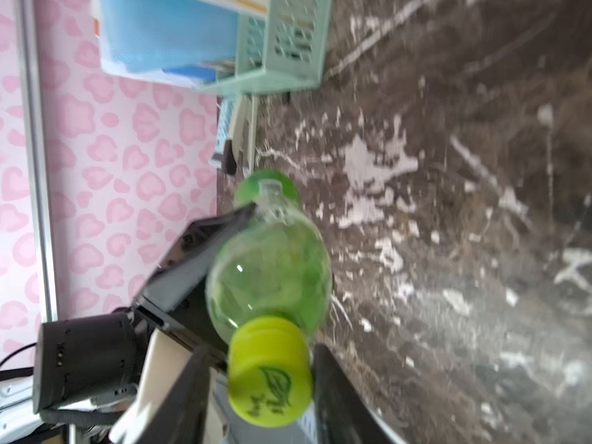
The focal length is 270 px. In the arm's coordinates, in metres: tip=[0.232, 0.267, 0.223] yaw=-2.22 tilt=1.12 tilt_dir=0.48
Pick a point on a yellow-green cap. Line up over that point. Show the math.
Yellow-green cap: at (268, 373)
Going straight down, the gripper lands at: (260, 361)
Error right in the image ~ 0.010 m
Error up in the image ~ 0.002 m
Image right, in the arm's axes = (cos(yaw), sin(yaw)) = (cos(-2.22), sin(-2.22)) = (-0.605, -0.797)
Image up, in the arm's axes = (-sin(yaw), cos(yaw)) = (0.797, -0.605)
Move = error right * image right + error up * image up = 0.010 * (-0.605, -0.797) + 0.002 * (0.797, -0.605) = (-0.004, -0.009) m
Goal = tip + move = (0.232, 0.267) + (-0.004, -0.009) = (0.228, 0.258) m
Distance to move = sqrt((-0.004)**2 + (-0.009)**2) = 0.010 m
Lined up already (within 0.02 m)? 0.010 < 0.02, so yes
